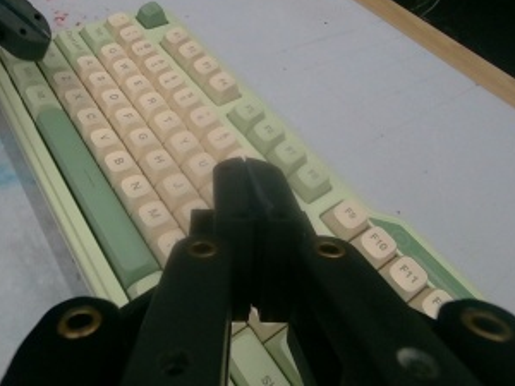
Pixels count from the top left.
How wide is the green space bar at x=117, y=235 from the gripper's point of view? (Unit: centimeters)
~1.7 cm
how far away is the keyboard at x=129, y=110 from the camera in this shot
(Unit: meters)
~0.222 m
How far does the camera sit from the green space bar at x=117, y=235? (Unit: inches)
~6.9 in
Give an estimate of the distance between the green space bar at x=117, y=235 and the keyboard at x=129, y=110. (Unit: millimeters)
~83 mm
